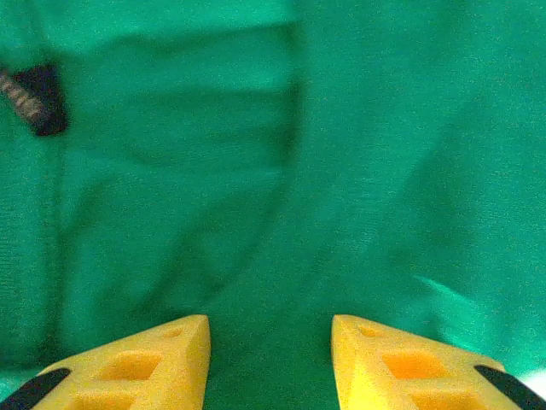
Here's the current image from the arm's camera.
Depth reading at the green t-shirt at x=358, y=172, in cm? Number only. 9.2
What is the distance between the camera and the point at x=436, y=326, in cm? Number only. 9.7
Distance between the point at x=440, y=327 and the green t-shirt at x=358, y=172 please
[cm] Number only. 5.2
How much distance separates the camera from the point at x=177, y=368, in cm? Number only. 6.4
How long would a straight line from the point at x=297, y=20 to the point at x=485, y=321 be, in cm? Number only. 10.2
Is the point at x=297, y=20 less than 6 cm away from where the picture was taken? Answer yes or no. no
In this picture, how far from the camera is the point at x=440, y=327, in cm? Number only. 9.7
